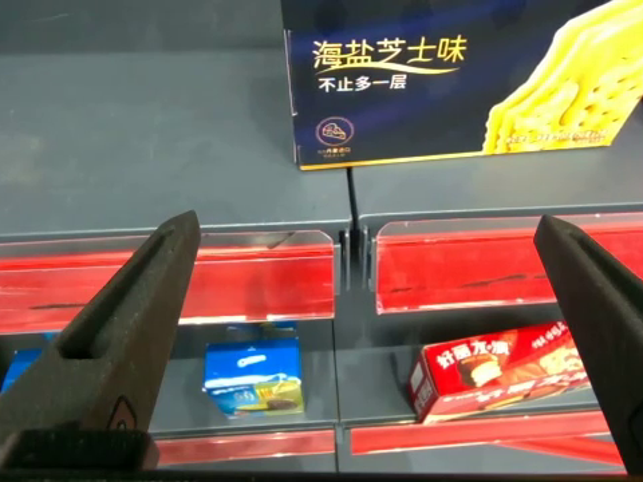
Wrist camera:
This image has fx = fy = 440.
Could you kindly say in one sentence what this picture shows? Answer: It shows a gripper's two dark fingers in front of grey shelves stocked with a few boxed and packaged snacks.
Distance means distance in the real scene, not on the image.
How far from pixel [579, 27] is pixel [626, 129]? Tell me briefly. Answer: Roughly 88 mm in a straight line.
Tell me the distance between pixel [70, 74] and the navy cracker box at [490, 81]. Tell me briefly. Answer: Estimated: 239 mm.
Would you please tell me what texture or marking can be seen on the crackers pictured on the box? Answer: The pictured crackers are dotted with small holes.
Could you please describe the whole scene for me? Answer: Dark grey store shelves hold a few packaged snacks, with a large navy box showing yellow crackers on the upper shelf and a red box and a blue package on the shelf below. Shiny red strips run along the shelf edges. Two dark gripper fingers reach in from the left and right sides of the view.
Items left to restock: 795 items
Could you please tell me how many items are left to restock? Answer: 795 items
